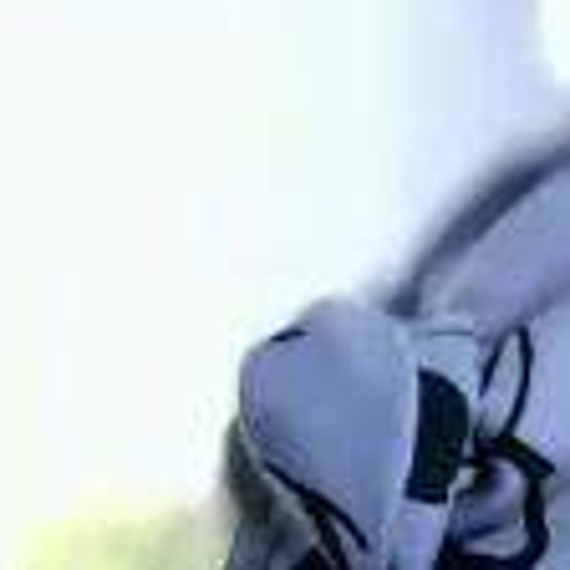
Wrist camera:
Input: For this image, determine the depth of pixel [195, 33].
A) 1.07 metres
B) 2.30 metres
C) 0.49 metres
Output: C
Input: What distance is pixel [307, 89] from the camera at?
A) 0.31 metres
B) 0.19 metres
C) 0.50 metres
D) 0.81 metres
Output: C
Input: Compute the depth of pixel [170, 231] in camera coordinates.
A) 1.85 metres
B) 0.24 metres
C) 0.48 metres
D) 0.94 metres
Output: C
